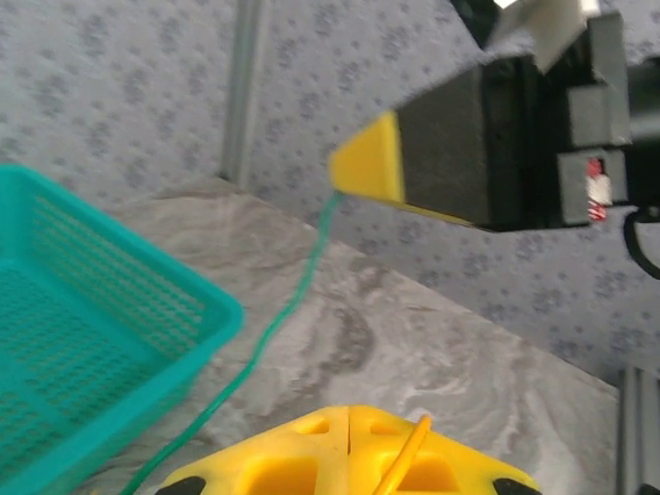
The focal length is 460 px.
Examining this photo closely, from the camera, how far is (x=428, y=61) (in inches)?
24.79

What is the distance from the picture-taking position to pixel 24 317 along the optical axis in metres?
0.46

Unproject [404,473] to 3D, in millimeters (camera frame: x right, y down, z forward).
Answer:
(12, 35, 69)

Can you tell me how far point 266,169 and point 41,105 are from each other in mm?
379

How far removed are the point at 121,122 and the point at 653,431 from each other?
0.79 metres

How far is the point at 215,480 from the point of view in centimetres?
6.3

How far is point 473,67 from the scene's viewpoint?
16.8 centimetres

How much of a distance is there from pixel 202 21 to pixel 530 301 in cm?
63.8

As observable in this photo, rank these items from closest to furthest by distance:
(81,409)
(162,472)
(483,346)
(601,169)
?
(601,169) < (162,472) < (81,409) < (483,346)

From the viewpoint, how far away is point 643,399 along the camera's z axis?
571 millimetres

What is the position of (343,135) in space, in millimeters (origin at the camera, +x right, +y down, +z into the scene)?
(22, -180, 738)

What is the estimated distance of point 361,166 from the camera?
0.604 feet

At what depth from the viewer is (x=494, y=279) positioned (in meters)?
0.69

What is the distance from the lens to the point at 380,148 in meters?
0.17

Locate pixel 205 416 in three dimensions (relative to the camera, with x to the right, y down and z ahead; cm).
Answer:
(-11.4, 15.4, 41.3)

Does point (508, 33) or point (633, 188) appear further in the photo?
point (508, 33)

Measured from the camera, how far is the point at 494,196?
16.9 cm

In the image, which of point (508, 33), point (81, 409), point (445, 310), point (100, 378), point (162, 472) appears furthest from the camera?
point (445, 310)

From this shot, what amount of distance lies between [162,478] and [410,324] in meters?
0.34

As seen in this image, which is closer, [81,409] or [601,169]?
[601,169]

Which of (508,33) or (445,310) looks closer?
(508,33)

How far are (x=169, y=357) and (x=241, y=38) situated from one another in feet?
1.75

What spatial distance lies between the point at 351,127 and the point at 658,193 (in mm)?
589
